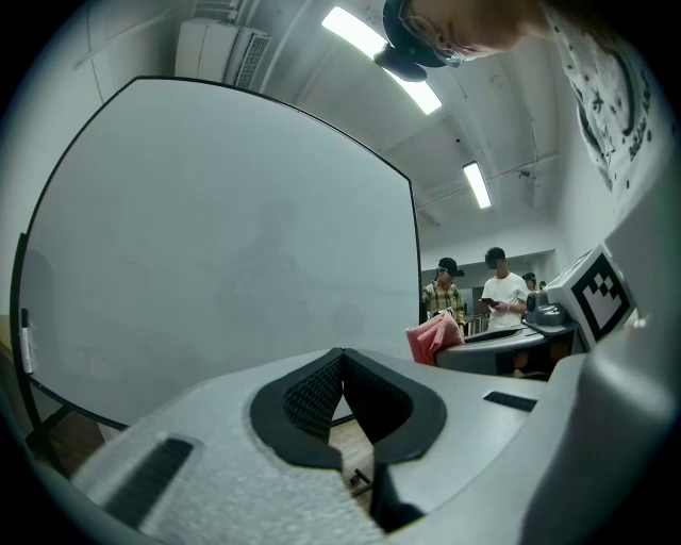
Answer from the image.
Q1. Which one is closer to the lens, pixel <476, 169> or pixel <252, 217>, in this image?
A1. Pixel <252, 217>

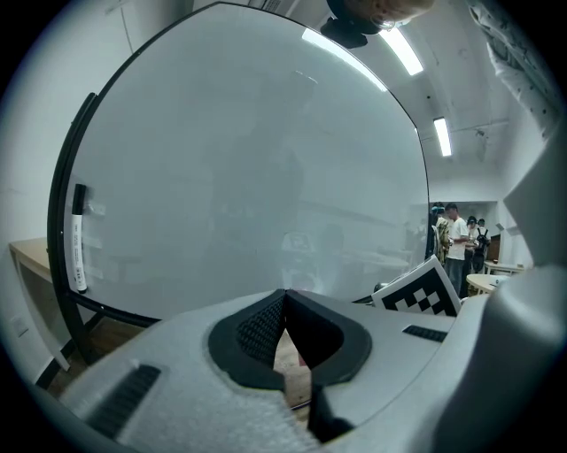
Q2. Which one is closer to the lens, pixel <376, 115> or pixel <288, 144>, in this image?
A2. Pixel <288, 144>

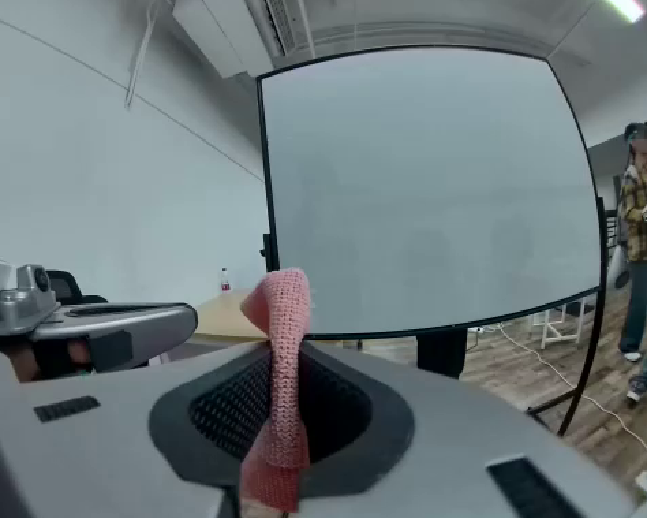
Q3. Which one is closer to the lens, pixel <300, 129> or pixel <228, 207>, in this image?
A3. Pixel <300, 129>

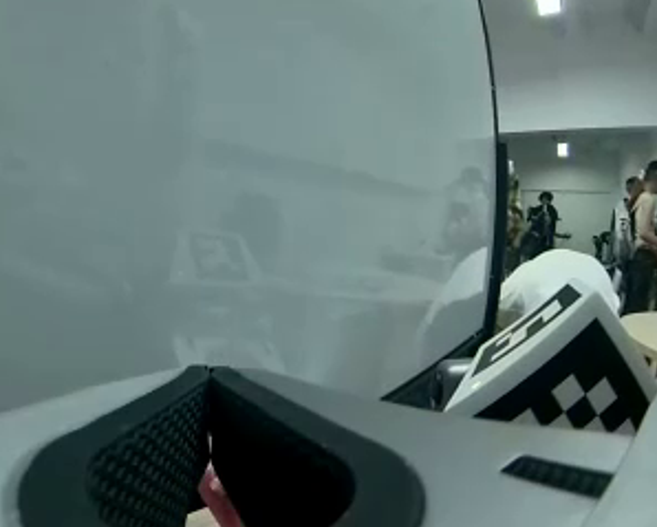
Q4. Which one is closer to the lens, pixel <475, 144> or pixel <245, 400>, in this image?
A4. Pixel <245, 400>

